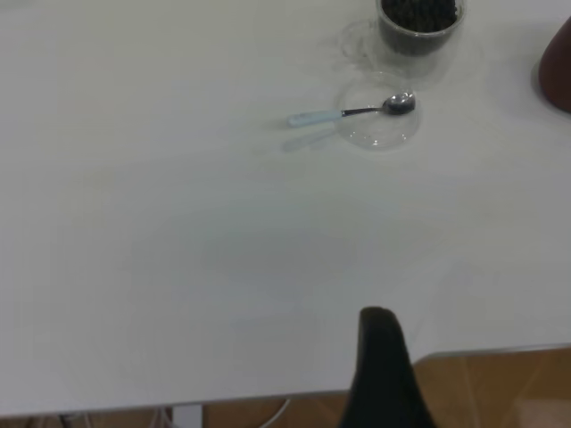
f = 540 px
**Question:** Quick sanity check: the point at (443, 120) more than 24 cm out from the camera? Return JSON.
**Answer:** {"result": true}

**Question:** Quick sanity check: the point at (477, 323) more than 100 cm out from the camera? Return JSON.
**Answer:** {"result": false}

**Question:** Quick sanity check: the point at (428, 33) more than 23 cm out from the camera? Return JSON.
**Answer:** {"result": true}

**Question:** Quick sanity check: the point at (409, 239) more than 80 cm out from the camera? Return JSON.
**Answer:** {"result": false}

**Question:** Quick sanity check: the point at (500, 180) more than 40 cm out from the camera? Return JSON.
**Answer:** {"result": true}

**Question:** Quick sanity check: the point at (36, 122) more than 100 cm out from the camera? Return JSON.
**Answer:** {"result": false}

